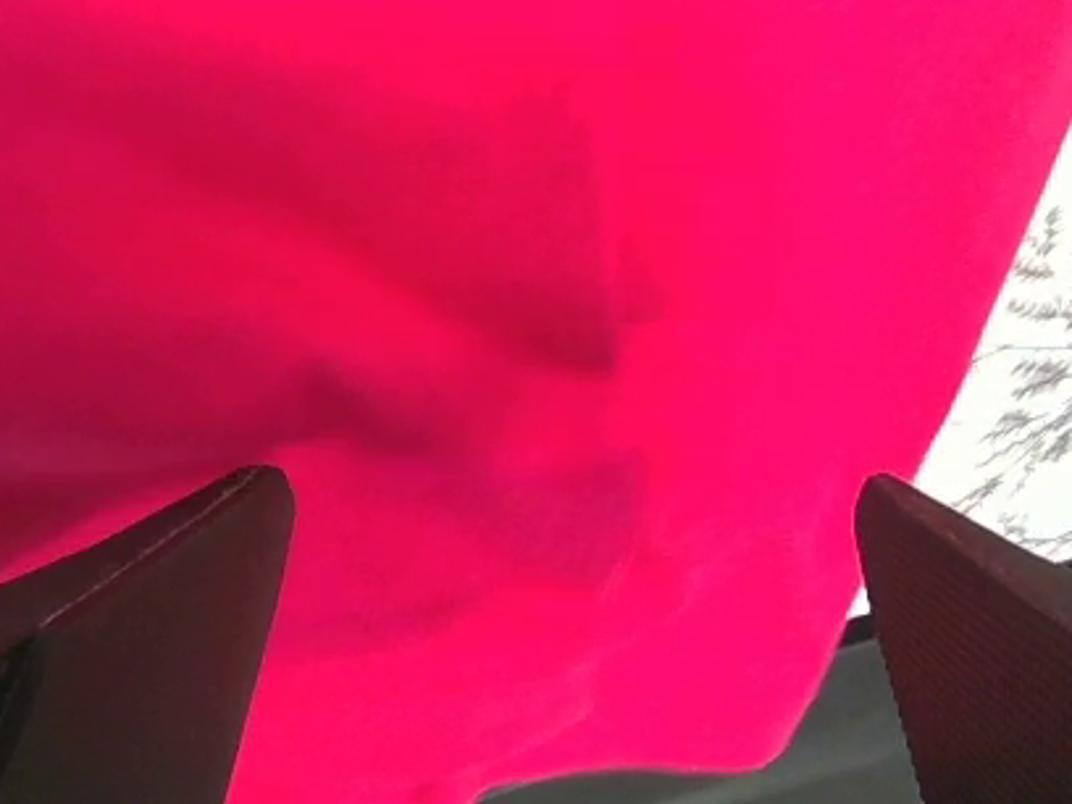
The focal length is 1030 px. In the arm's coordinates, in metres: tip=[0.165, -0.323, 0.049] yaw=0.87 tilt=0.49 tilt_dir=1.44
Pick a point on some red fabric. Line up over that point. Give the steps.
Red fabric: at (521, 137)
Where the gripper would land: (504, 405)
Gap right in the picture ~ 0.004 m
Gap up in the picture ~ 0.045 m
Picture right, in the arm's axes = (cos(yaw), sin(yaw)) = (cos(0.87), sin(0.87)) = (0.645, 0.764)
Picture up, in the arm's axes = (-sin(yaw), cos(yaw)) = (-0.764, 0.645)
Move = gap right * picture right + gap up * picture up = 0.004 * (0.645, 0.764) + 0.045 * (-0.764, 0.645) = (-0.032, 0.032) m
Goal = tip + move = (0.165, -0.323) + (-0.032, 0.032) = (0.133, -0.291) m
Length of the move = sqrt((-0.032)**2 + 0.032**2) = 0.045 m
Lined up before the move (within 0.02 m)? 0.045 >= 0.02, so no
